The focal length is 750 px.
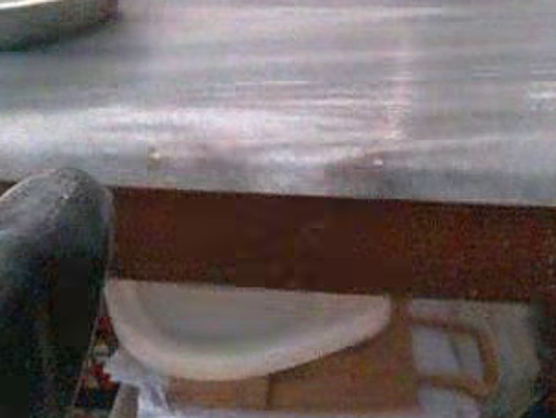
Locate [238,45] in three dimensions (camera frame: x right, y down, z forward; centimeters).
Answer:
(-1.9, -8.1, 36.3)

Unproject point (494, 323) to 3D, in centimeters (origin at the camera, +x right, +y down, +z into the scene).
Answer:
(24.6, 12.9, 85.0)

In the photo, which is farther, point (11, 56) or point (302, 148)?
point (11, 56)

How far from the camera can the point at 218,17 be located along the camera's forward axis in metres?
0.394

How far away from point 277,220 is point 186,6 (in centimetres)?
16.7

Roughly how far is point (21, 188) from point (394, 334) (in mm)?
767

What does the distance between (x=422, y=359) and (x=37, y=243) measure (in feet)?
2.505

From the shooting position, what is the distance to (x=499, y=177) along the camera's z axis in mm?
271

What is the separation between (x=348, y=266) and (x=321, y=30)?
5.14 inches

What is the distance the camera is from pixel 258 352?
0.778 meters

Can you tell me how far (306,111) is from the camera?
305 mm

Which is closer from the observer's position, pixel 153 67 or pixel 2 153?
pixel 2 153

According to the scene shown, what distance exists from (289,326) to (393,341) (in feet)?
0.380

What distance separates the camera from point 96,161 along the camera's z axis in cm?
28.3

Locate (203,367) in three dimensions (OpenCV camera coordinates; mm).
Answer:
(-75, 160, 770)

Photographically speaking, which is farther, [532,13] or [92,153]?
[532,13]

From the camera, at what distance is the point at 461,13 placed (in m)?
0.398

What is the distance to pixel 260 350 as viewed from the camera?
0.779 metres

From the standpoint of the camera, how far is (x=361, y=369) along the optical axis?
31.17 inches

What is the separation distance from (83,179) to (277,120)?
208 millimetres

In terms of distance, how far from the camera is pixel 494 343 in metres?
0.825
